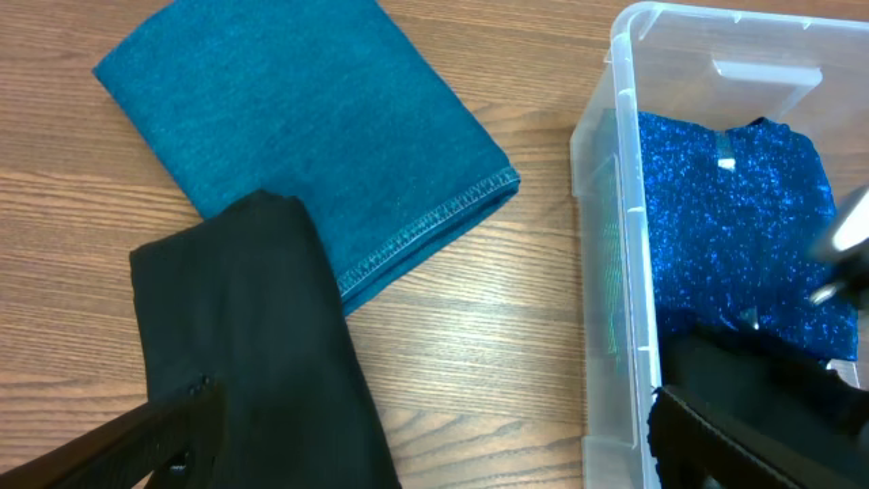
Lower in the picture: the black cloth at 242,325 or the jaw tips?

The jaw tips

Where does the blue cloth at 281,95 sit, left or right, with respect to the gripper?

Left

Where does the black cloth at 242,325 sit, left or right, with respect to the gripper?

Left

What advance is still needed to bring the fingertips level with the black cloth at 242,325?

Around 0.165m

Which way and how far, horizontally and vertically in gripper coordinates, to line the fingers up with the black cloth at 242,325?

Left by 0.127m, then down by 0.102m

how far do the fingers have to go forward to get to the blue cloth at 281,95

Around 0.298m

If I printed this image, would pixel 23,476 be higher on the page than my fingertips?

No

